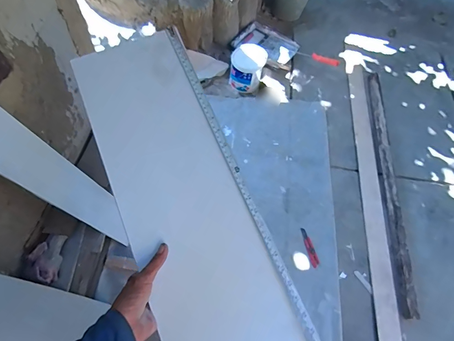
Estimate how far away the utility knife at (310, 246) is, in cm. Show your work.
Opposite edges: (303, 228), (316, 267)
Physical size parallel to the image plane ≈ 17.8 cm
Size in pixels = √((316 − 303)² + (267 − 228)²) = 41 px
Focal length ≈ 330 px
Depth = focal length × physical size / size in pixels = 330 × 17.8 / 41 = 143.3 cm
